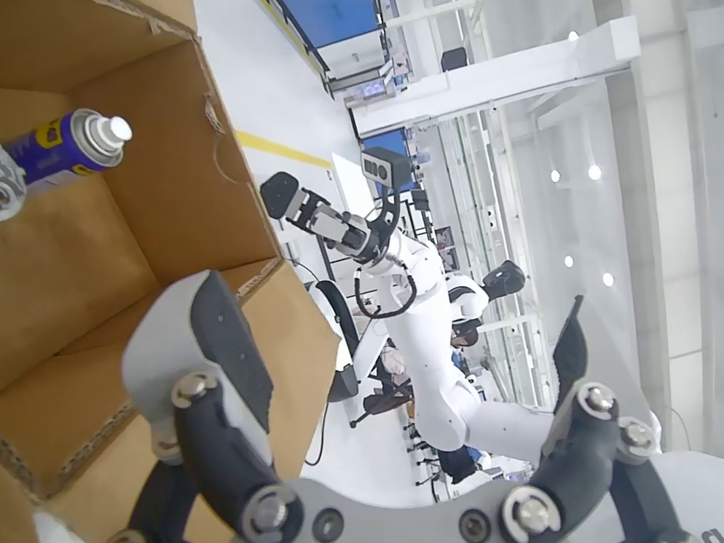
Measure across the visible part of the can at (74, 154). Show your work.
Real size ≈ 4.1 cm
Endpoints: (59, 118), (83, 175)
Size in pixels = sqrt((83 - 59)^2 + (175 - 118)^2) = 62 px
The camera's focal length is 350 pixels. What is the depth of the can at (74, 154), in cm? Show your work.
Distance = focal length * real size / size in pixels = 350 * 4.1 / 62 = 23.1 cm
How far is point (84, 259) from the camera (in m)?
0.312
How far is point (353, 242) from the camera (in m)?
0.444
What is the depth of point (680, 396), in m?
5.463
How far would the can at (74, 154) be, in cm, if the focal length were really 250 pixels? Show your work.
Distance = focal length * real size / size in pixels = 250 * 4.1 / 62 = 16.5 cm
